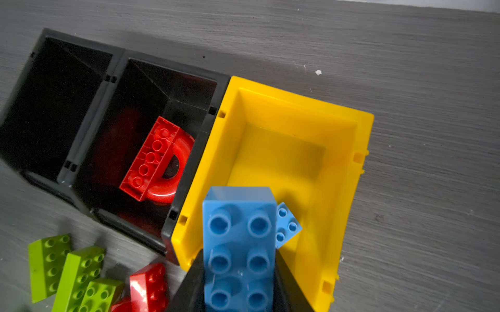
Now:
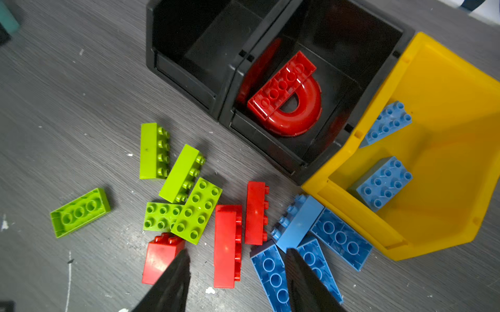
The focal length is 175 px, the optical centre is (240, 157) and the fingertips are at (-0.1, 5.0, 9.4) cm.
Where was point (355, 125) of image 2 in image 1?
[179, 209]
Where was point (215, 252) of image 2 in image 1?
out of view
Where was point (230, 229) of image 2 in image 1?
out of view
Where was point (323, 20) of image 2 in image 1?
[170, 79]
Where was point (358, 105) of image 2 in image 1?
[180, 186]
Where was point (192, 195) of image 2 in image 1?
[82, 306]
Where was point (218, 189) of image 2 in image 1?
[109, 289]
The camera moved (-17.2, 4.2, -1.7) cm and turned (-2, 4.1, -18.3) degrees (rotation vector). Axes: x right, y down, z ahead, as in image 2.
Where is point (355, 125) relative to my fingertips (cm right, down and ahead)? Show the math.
In image 1: (179, 209)
Lens distortion: small
Without the rotation = (179, 209) rotated by (2, -4.1, 18.3) degrees = (153, 180)
Shift in x = 153 - 355 = -202 px
Pixels from centre = 153 - 240 = -87 px
Depth = (focal length * move right - pixels from centre * move ahead) / shift = (175 * (-17.2) - (-87) * (-1.7)) / (-202) = (-3010 - 147.9) / (-202) = -3157.9 / (-202) = 15.6 cm
Right of the camera: about 10.3 cm
Down from the camera: about -2.7 cm
Offset = (right, down, depth) - fingertips = (10.3, -2.7, 15.6) - (-0.1, 5.0, 9.4) = (10.4, -7.7, 6.2) cm
Between the fingers? no
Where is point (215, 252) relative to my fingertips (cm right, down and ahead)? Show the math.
In image 1: out of view, so can't triangulate
Depth: about 16.5 cm
Right of the camera: about -2.3 cm
Down from the camera: about 8.4 cm
Offset = (right, down, depth) - fingertips = (-2.3, 8.4, 16.5) - (-0.1, 5.0, 9.4) = (-2.2, 3.4, 7.1) cm
Between the fingers? no
